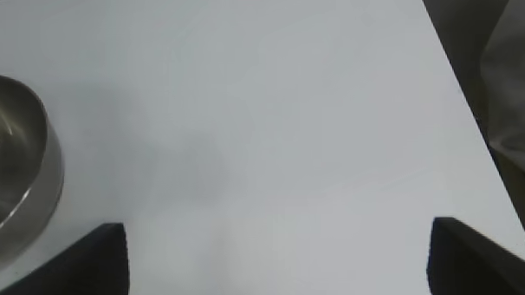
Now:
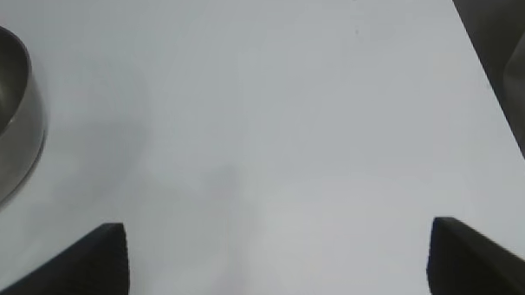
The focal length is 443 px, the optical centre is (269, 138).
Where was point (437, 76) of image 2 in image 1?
[413, 68]
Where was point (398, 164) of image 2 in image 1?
[378, 153]
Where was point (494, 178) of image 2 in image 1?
[467, 161]
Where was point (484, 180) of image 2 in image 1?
[459, 163]
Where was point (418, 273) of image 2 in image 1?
[398, 254]
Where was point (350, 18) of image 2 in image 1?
[328, 15]
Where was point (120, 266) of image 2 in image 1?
on the gripper
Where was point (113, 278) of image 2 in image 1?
on the gripper
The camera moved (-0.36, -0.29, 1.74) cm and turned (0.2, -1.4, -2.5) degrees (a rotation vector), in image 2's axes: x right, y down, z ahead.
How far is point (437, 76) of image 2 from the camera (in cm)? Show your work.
Match in image 1: (413, 68)
Lens distortion: small
Corrected for the turn = (413, 68) rotated by (-0.2, 1.4, 2.5) degrees = (428, 76)
Shift in x = 428 - 437 = -9 px, too small to triangulate
Depth: about 44.0 cm
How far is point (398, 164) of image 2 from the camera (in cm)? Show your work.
Match in image 1: (378, 153)
Lens distortion: small
Corrected for the turn = (378, 153) rotated by (-0.2, 1.4, 2.5) degrees = (389, 160)
Shift in x = 389 - 398 = -9 px, too small to triangulate
Depth: about 37.7 cm
